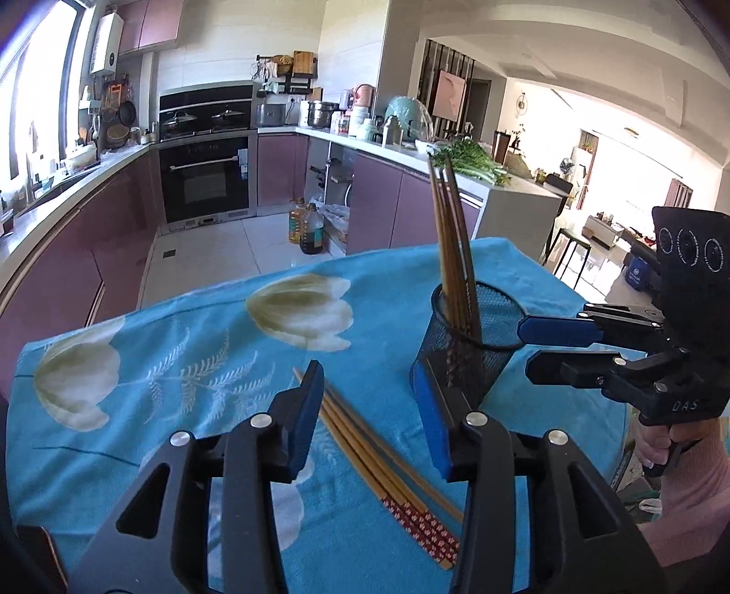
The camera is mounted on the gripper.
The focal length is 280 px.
Operator: How far from the camera would you say point (388, 202) is in centimeters? Round it. Digits only.
Robot: 119
Operator: the depth at point (386, 213) in centimeters? Round it. Digits only.
Robot: 123
Operator: Where along the depth axis is point (532, 112), counting from the camera in centimeters? Round it. Digits only.
Robot: 364
Operator: What is the true 3D distance from point (386, 213) to point (388, 202) in centimeters? Round it. Digits only.
Robot: 5
Operator: what depth is point (342, 461) at
Answer in centimeters. Round it. Digits only.
Robot: 19
